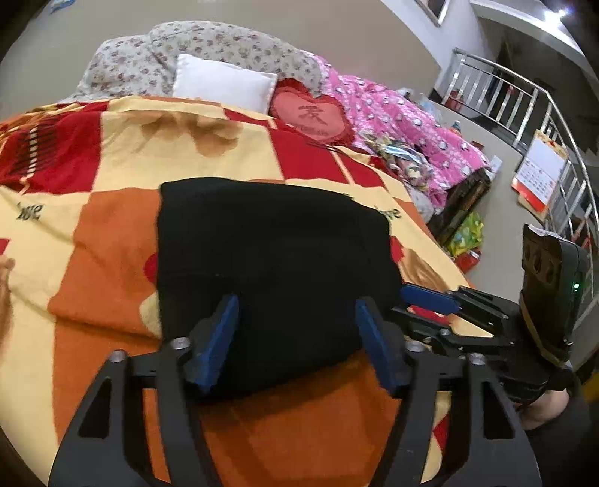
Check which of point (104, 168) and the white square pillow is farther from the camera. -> The white square pillow
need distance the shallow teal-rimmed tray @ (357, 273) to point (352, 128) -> I can't spot any shallow teal-rimmed tray.
